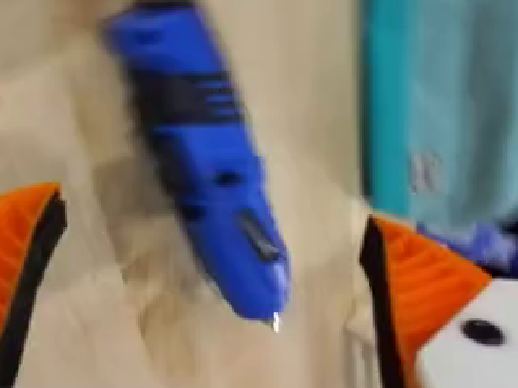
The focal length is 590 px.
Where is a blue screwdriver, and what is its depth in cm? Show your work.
Pixel: (200, 161)
Edge pixels: (161, 180), (253, 146)
Apparent size = sqrt((253 - 161)^2 + (180 - 146)^2) = 98 px
Actual size: about 4.8 cm
Distance = focal length * actual size / apparent size = 590 * 4.8 / 98 = 28.9 cm
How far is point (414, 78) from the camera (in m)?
0.367
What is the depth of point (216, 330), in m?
0.383
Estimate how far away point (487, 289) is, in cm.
13.9
